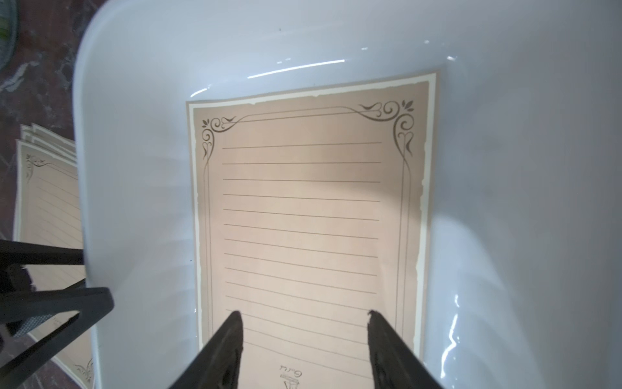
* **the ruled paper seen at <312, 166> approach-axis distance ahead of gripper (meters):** 0.09
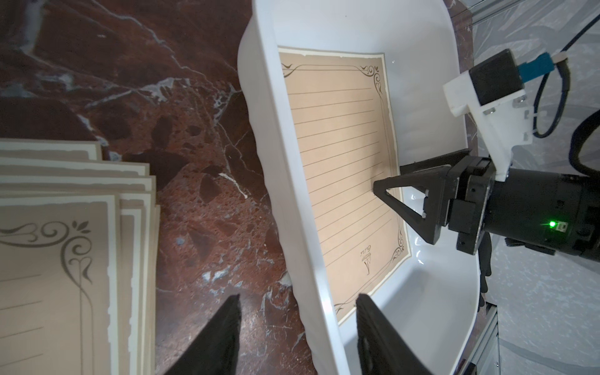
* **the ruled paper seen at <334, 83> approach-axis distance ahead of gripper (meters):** 0.17
